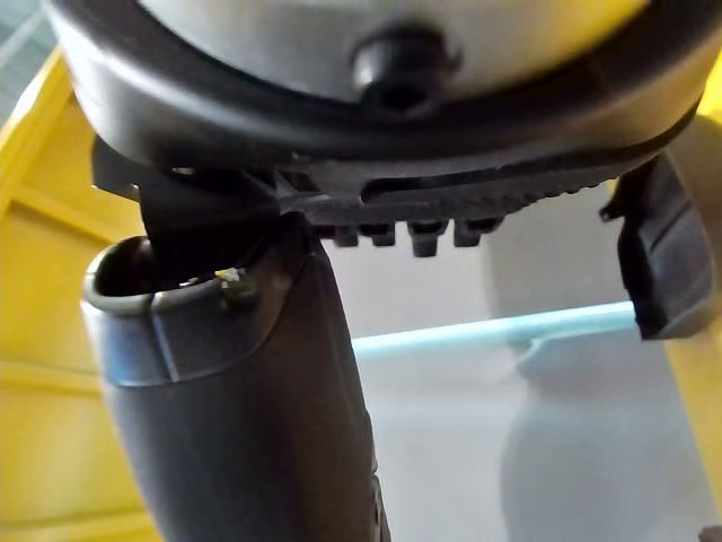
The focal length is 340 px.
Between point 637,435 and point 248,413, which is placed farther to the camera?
point 637,435

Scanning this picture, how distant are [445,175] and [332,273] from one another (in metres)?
0.034

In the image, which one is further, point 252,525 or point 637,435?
point 637,435

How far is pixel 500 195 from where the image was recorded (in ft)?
0.250

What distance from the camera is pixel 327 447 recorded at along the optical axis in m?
0.073

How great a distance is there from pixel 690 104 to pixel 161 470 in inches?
4.76

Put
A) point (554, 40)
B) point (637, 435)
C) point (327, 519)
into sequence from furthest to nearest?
1. point (637, 435)
2. point (327, 519)
3. point (554, 40)

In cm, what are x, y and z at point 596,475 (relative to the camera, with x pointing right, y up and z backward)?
(12.0, -10.5, -17.8)

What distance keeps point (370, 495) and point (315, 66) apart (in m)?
0.097

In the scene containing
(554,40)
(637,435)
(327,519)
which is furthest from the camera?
(637,435)

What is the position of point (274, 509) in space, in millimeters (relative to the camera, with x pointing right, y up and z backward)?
(-18, -46, -66)

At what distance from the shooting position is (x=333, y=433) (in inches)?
2.95

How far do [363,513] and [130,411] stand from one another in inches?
2.31

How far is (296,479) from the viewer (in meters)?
0.068

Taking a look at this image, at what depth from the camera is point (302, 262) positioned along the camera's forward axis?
7.1 centimetres

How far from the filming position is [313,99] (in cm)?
5.4

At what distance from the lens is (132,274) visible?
67mm

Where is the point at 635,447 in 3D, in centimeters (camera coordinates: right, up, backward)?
(13.5, -8.7, -17.1)

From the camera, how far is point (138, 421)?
63 millimetres

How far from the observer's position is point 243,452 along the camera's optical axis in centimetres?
6.1
